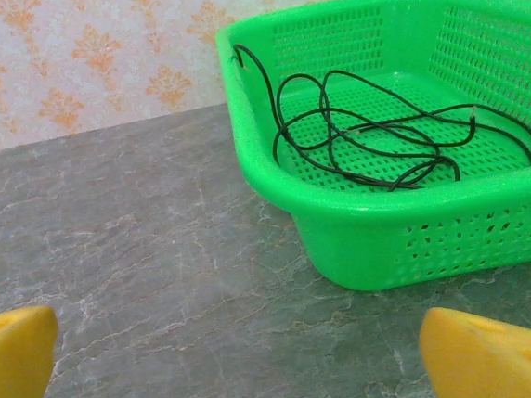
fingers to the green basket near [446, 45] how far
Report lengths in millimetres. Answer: about 413 mm
